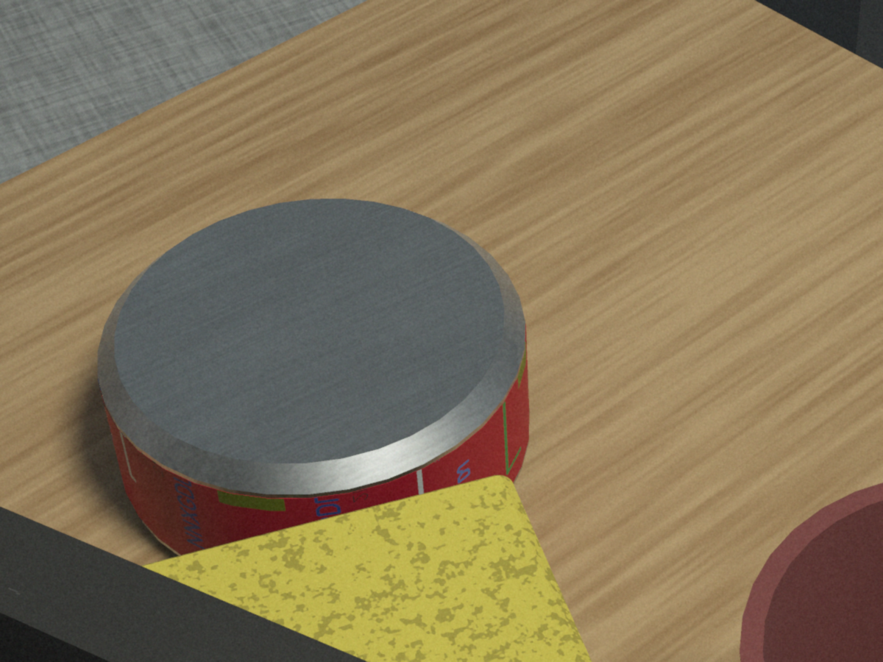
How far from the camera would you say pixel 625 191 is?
0.47m

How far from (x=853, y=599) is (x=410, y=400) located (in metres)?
0.11

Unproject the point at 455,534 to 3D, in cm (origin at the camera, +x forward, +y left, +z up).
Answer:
(34.4, -0.2, -3.6)

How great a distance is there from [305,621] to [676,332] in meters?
0.13

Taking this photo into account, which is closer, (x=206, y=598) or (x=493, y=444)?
(x=206, y=598)

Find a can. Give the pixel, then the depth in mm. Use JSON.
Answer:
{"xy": [311, 370], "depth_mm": 375}

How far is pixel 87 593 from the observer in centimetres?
22.6

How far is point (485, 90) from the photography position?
498 mm

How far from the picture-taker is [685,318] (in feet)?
1.42

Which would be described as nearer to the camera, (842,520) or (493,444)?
(842,520)

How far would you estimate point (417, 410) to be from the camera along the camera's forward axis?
36.5cm

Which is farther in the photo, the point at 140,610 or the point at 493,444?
the point at 493,444

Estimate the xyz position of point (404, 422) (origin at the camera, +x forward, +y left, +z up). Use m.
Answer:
(0.363, 0.007, -0.017)

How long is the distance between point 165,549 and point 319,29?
0.18 m

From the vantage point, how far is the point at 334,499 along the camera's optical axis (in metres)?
0.36

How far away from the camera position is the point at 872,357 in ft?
1.37

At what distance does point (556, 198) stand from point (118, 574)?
0.828 ft

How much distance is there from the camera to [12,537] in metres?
0.23
